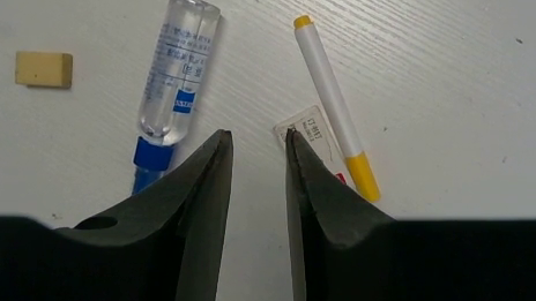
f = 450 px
How far would the fingers have to move in a straight line to touch the pen at (306,34)? (in centimeters)
Answer: About 14.7 centimeters.
